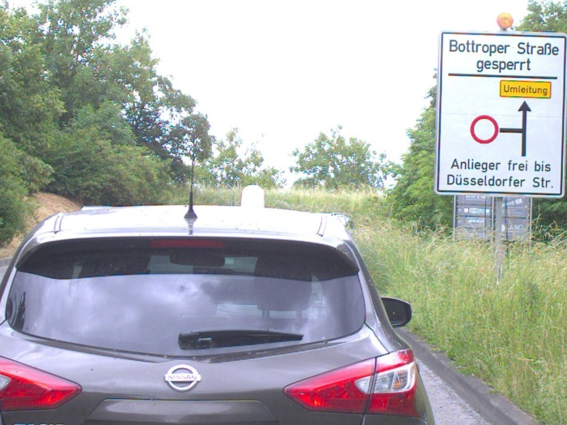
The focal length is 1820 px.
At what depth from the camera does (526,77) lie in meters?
22.2

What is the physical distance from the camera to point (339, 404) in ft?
19.3

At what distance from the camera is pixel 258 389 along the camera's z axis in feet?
19.0

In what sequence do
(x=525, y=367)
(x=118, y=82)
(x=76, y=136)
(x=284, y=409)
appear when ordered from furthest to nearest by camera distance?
(x=118, y=82) → (x=76, y=136) → (x=525, y=367) → (x=284, y=409)

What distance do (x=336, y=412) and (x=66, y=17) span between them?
71908 mm

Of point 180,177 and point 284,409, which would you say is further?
point 180,177

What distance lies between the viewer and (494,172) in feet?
72.7

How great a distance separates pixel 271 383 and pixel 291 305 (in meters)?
0.34

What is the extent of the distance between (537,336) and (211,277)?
7.68 metres

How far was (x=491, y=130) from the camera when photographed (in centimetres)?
2220

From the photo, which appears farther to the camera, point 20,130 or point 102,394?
point 20,130

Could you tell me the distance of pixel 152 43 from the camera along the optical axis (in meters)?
78.5

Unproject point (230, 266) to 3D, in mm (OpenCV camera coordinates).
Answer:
(-180, 185, 6192)

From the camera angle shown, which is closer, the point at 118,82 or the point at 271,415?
the point at 271,415

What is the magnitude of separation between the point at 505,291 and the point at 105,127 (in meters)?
58.5

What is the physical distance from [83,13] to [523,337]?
64524 mm

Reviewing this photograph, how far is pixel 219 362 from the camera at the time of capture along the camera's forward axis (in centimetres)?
579

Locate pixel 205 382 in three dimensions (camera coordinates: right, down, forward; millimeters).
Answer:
(-250, 543, 5822)

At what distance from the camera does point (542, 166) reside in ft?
72.8

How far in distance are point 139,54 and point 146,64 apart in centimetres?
50

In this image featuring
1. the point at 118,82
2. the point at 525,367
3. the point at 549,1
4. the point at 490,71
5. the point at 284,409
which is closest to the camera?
the point at 284,409

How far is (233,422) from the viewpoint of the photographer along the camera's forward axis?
5764 mm

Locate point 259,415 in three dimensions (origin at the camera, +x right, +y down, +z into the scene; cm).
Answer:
(-8, 65, 582)
